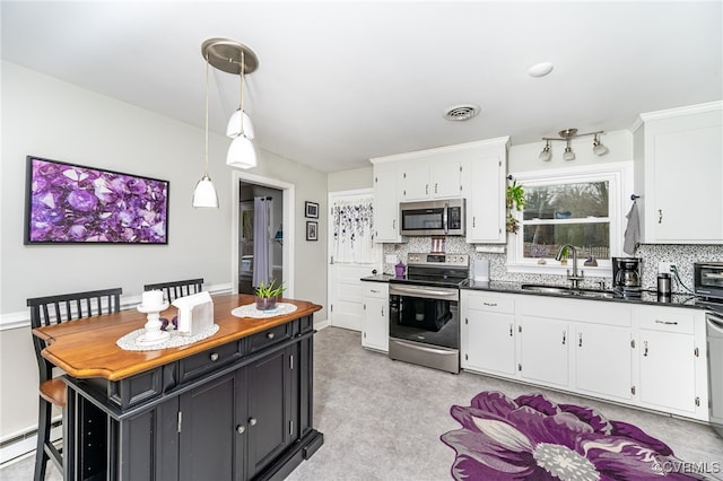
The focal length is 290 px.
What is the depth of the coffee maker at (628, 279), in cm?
280.1
